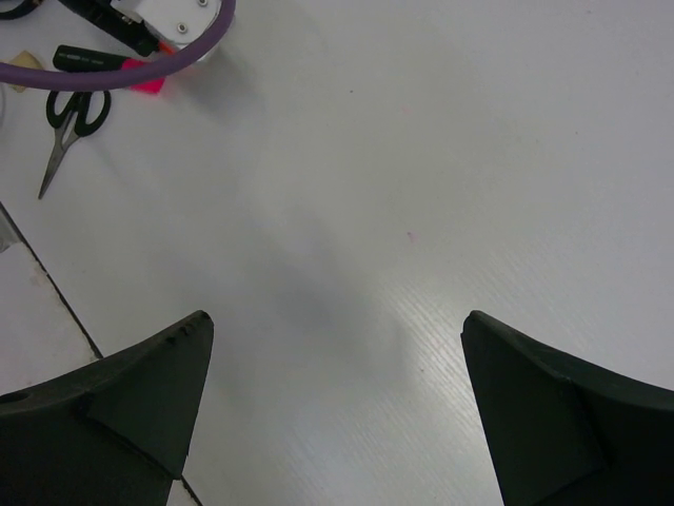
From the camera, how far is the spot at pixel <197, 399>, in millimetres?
~133 millimetres.

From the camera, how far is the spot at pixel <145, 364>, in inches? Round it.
~4 inches.

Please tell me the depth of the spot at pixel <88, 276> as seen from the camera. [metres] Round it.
~0.35 metres.

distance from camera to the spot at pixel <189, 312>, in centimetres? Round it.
~34 centimetres.

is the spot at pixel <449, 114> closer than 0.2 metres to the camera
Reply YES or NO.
NO.

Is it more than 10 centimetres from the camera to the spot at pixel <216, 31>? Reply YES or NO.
YES.

